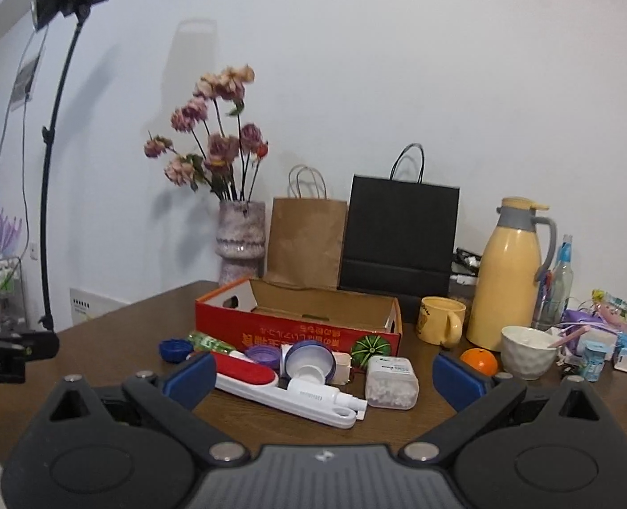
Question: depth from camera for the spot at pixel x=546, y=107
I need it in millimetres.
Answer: around 701 mm

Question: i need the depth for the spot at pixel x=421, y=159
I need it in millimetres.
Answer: around 818 mm

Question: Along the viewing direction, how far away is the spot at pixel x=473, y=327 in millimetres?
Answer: around 629 mm

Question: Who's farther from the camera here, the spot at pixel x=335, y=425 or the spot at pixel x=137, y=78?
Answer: the spot at pixel x=137, y=78

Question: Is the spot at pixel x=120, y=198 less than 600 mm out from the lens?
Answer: no

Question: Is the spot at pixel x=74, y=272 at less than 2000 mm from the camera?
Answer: yes

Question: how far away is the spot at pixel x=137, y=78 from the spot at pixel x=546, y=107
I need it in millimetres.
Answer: around 1395 mm

